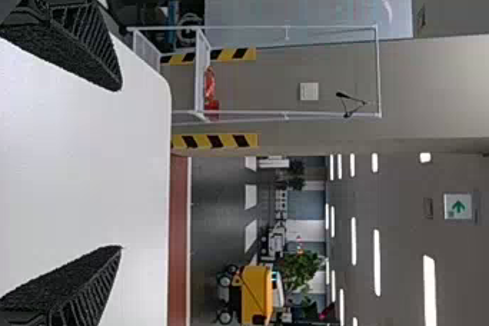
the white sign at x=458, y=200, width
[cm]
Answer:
23 cm
